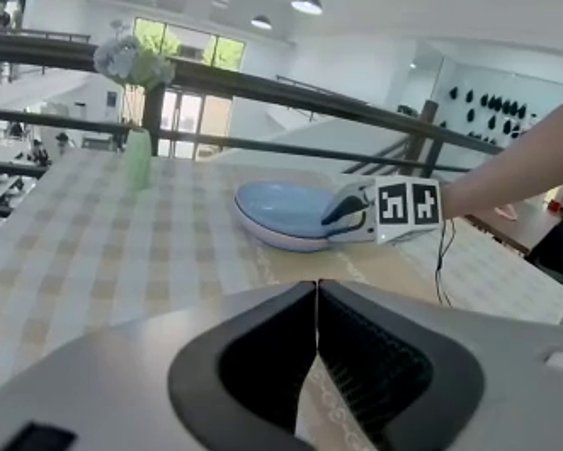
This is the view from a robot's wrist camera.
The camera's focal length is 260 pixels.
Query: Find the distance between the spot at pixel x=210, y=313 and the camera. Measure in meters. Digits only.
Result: 0.086
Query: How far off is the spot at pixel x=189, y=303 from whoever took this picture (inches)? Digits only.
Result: 13.8
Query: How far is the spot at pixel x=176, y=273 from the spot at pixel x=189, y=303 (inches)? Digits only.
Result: 2.4
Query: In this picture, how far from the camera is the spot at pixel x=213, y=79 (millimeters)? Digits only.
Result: 687
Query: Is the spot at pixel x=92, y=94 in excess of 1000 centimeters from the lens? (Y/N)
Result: N.
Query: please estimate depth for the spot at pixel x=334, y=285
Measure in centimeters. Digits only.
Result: 10.5
